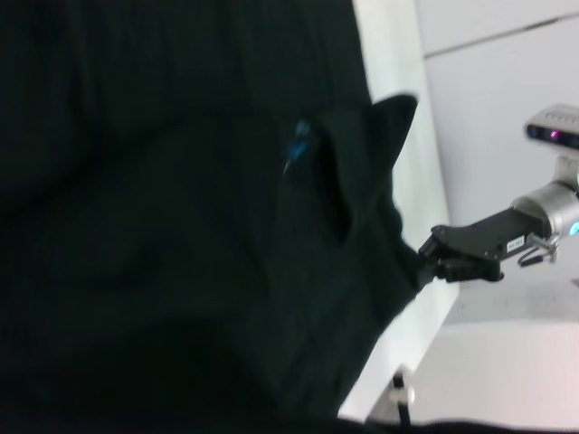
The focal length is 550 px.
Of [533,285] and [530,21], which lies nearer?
[530,21]

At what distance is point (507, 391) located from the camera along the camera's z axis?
1.045m

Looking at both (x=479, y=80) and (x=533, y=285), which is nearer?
(x=479, y=80)

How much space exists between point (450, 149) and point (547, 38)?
20.4 cm

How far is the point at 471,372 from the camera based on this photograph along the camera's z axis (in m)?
1.067

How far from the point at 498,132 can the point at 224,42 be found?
0.641m

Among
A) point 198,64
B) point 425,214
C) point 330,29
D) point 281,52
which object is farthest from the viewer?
point 425,214

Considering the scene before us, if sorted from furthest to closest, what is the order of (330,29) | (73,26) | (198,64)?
(330,29) > (198,64) > (73,26)

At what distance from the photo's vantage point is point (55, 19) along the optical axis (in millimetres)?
206

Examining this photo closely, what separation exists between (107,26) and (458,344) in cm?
99.3

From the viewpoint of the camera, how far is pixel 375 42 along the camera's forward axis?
0.636 meters

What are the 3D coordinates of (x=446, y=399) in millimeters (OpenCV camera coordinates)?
(321, 353, 1095)

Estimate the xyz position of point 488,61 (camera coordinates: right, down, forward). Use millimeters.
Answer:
(309, -240, 840)

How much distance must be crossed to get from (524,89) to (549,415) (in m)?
0.600

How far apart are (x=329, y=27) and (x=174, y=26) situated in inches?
9.78

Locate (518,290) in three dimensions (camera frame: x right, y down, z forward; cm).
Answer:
(42.6, 12.7, 100.6)

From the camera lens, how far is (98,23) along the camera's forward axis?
0.225 m

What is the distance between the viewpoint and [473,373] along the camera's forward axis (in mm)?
1066

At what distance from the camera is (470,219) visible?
2.855 feet

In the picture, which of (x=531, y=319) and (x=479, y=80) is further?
(x=531, y=319)

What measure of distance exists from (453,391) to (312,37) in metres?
0.861

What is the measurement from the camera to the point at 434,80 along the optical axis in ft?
2.864

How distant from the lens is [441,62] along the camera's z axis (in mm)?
866
